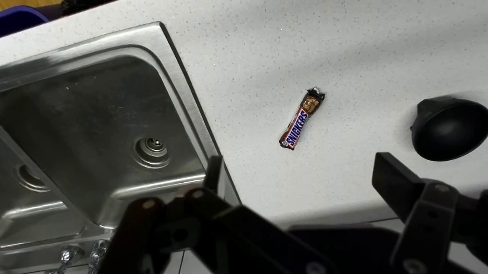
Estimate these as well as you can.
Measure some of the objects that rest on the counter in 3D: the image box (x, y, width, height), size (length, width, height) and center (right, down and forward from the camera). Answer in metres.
snickers bar: [279, 87, 46, 63], [0.122, 0.032, 0.028], [0.104, -0.033, 0.516] m

